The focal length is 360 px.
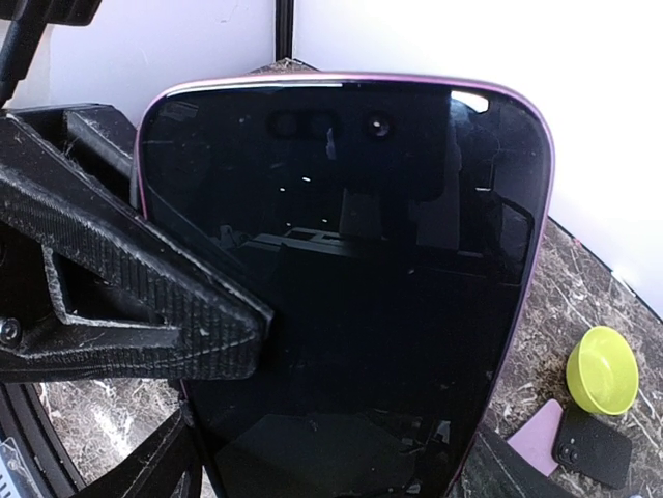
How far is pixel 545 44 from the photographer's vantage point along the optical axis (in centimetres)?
38.2

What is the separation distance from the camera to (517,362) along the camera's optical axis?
1.203ft

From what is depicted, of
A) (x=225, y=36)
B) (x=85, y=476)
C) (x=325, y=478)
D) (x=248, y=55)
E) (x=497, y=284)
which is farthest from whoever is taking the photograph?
(x=248, y=55)

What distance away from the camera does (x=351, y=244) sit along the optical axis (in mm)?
57

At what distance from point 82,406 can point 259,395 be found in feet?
1.164

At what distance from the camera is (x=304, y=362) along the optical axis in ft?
0.222

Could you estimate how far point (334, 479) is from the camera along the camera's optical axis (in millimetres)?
80

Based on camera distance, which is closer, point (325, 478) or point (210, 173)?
point (210, 173)

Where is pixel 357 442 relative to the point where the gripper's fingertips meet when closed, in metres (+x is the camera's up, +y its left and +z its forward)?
(0.008, -0.008, -0.021)

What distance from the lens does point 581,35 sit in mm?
334

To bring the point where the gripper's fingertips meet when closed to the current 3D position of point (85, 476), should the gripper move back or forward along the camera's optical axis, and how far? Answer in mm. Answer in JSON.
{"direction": "forward", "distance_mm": 160}

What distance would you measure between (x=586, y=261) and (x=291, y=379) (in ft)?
1.922

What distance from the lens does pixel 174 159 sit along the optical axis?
0.057 metres

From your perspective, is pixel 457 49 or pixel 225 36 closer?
pixel 457 49

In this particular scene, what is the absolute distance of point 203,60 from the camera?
2.069 feet

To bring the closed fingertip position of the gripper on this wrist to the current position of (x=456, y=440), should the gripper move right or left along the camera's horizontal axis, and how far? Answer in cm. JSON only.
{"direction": "right", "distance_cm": 3.0}

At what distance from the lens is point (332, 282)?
61 mm

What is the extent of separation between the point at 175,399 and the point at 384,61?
2.106ft

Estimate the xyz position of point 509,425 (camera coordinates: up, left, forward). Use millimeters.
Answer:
(-194, -207, 322)

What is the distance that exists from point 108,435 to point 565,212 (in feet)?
2.346

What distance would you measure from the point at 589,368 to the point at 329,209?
47.9 cm

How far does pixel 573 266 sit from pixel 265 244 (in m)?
0.563

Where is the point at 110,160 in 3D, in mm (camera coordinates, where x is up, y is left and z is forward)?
(25, 59, 86)

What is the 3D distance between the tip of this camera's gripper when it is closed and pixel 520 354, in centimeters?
37.5

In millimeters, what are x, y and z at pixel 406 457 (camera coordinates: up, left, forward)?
(-49, -20, 73)

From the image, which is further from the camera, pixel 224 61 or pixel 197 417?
pixel 224 61

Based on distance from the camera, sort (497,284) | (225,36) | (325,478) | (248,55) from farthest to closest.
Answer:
(248,55) → (225,36) → (325,478) → (497,284)
